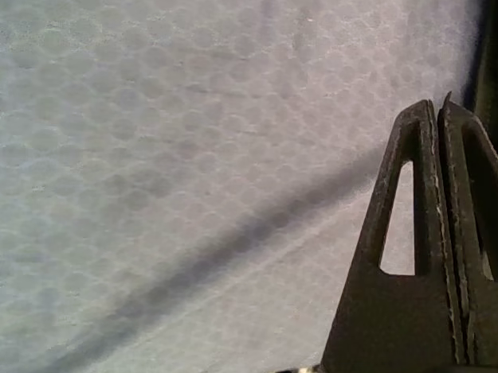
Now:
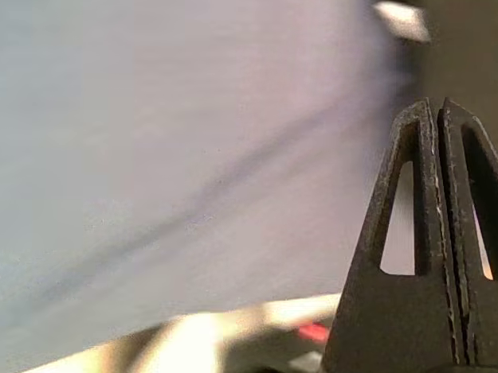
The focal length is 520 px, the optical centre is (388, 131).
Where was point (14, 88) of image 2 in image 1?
out of view
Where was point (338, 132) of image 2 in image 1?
[343, 194]
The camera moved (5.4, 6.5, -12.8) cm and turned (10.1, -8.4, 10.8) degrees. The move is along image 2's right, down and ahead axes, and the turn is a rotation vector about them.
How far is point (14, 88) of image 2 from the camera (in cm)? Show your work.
Same point in image 1: out of view, so can't triangulate
Estimated depth: about 24.1 cm
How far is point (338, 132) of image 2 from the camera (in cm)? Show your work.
Same point in image 1: (343, 194)
Lens distortion: small
With the camera's turn undone = (343, 194) rotated by (-10.1, 8.4, -10.8) degrees = (441, 290)
Shift in y = 290 - 132 = 158 px
Pixels from centre = 290 - 131 = 159 px
Depth = (focal length * move down - pixels from centre * move ahead) / shift = (520 * 6.5 - 159 * (-12.8)) / 158 = (3380 - (-2035.2)) / 158 = 5415.2 / 158 = 34.3 cm
